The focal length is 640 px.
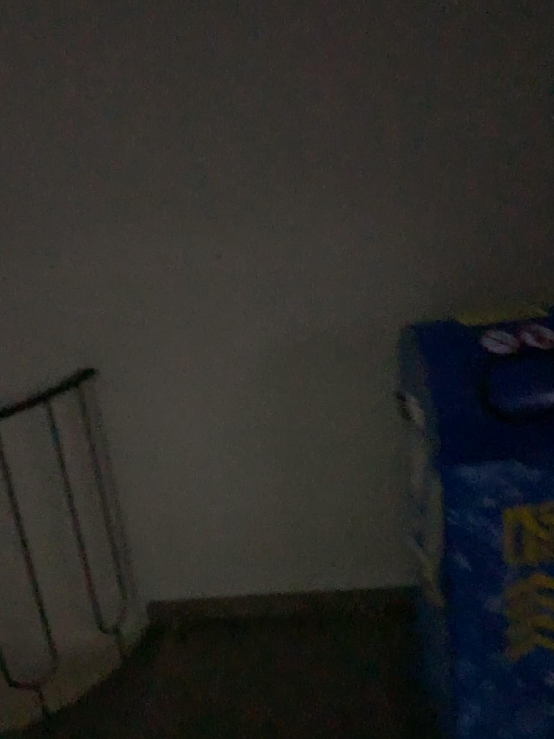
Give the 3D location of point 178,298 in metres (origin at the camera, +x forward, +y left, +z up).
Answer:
(1.88, 0.29, 0.21)

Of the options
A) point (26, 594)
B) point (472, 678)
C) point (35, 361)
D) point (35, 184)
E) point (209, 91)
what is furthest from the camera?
point (26, 594)

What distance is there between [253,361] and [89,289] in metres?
0.53

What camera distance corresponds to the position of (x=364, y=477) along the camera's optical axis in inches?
78.9

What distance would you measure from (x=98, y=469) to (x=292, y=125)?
121 centimetres

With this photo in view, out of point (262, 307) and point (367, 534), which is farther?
point (367, 534)

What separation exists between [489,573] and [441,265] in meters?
0.87

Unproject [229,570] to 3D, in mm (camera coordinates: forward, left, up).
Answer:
(2151, 158, -671)

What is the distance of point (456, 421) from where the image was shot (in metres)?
1.22

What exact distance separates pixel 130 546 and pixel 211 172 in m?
1.25

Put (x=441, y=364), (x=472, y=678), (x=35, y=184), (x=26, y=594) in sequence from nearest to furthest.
(x=441, y=364) → (x=472, y=678) → (x=35, y=184) → (x=26, y=594)

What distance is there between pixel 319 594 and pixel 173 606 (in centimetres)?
50

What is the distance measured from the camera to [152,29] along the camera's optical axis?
1667 mm

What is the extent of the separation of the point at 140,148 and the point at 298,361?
0.74m

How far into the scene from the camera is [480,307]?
1.81 metres

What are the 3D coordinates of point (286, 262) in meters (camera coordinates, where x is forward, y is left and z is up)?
(1.82, -0.03, 0.30)

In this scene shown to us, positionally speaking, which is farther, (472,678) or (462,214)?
(462,214)

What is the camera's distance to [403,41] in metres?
1.64

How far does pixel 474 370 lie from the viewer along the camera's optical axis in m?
1.21

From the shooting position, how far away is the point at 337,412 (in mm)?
1944

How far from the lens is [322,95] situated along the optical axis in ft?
5.51

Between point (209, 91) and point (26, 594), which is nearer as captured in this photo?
point (209, 91)

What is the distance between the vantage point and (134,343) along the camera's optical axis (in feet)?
6.33
